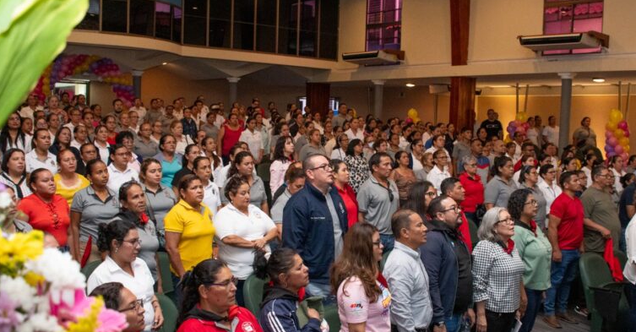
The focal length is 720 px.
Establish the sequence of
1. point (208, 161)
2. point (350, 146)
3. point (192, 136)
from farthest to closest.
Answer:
point (192, 136) → point (350, 146) → point (208, 161)

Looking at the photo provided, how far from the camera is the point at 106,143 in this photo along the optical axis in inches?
290

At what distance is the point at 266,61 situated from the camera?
17.4 metres

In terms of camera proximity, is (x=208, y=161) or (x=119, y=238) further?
(x=208, y=161)

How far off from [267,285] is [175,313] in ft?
2.59

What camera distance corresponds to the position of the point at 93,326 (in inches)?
38.7

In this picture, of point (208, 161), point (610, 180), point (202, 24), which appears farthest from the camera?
point (202, 24)

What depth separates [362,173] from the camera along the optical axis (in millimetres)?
7172

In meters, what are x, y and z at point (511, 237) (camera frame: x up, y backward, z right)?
(-0.47, -4.65, 1.27)

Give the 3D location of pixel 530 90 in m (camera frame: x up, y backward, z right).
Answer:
(1.91, -18.00, 5.40)

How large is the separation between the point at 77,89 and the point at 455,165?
1226 cm

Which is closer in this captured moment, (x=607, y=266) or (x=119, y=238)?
(x=119, y=238)

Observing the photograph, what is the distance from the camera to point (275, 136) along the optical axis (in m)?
11.8

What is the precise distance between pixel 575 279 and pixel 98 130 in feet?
16.1

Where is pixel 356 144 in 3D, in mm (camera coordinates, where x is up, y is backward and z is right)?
(240, -7826, 417)

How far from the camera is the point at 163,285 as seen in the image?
4.47 meters

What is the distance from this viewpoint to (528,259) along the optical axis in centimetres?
483

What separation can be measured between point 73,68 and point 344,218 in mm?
13509

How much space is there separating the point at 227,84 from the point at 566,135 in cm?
1125

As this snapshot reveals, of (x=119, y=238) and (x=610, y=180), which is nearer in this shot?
(x=119, y=238)

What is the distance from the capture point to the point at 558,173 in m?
9.62

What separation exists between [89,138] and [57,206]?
4494 mm

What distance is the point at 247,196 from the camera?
454 cm
